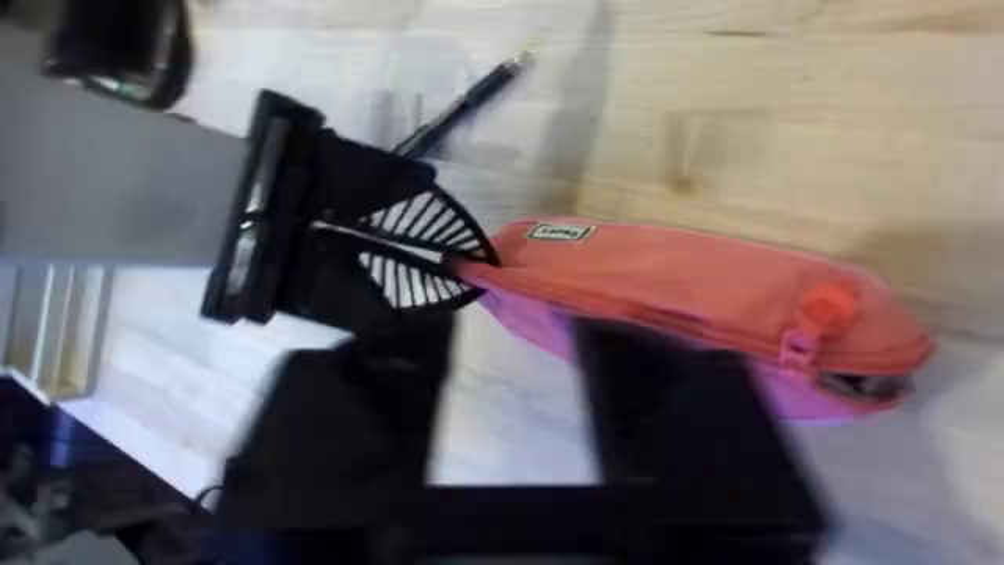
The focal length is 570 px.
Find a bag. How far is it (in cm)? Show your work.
Pixel: (778, 305)
Opposite edges: (501, 256), (917, 368)
Apparent size = √((917 − 501)² + (368 − 256)²) = 431 px
True size ≈ 18.6 cm
Distance from the camera = focal length × true size / apparent size = 570 × 18.6 / 431 = 24.6 cm
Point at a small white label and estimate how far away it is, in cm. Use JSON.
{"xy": [556, 233], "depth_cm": 31.3}
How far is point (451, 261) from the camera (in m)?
0.29
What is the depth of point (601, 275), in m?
0.27
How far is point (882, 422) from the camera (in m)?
0.28
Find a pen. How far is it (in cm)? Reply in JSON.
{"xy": [427, 138], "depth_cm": 40.7}
